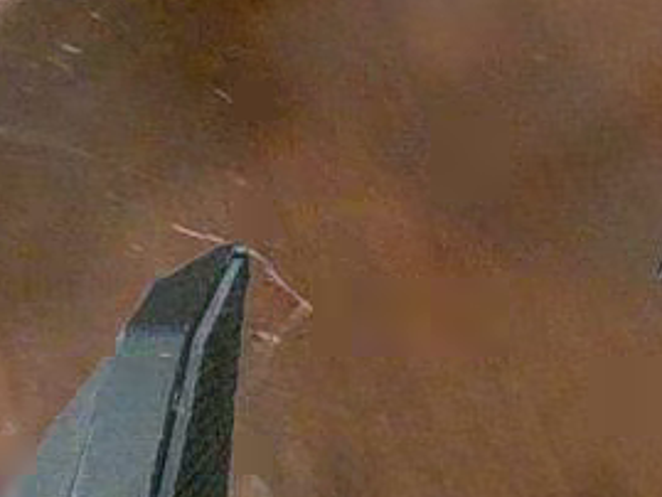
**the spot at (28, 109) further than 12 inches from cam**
no

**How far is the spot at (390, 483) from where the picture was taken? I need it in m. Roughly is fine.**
Approximately 0.20 metres.

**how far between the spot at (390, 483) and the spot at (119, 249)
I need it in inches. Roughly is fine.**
Best guess: 3 inches.

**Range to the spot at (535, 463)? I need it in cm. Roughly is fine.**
About 20 centimetres.

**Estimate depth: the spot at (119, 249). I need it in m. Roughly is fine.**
The camera is 0.22 metres from the spot at (119, 249).

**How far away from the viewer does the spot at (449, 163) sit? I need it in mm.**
It's about 235 millimetres away.

